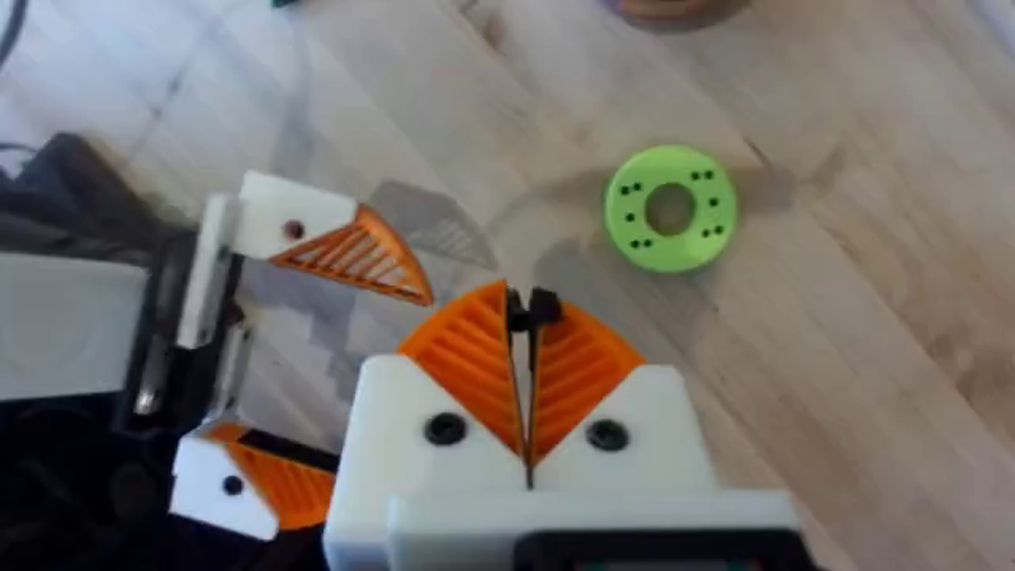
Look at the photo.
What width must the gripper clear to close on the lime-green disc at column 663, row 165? 8.9cm
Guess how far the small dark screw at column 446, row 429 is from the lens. 13.7cm
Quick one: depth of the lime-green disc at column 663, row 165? 39.5cm
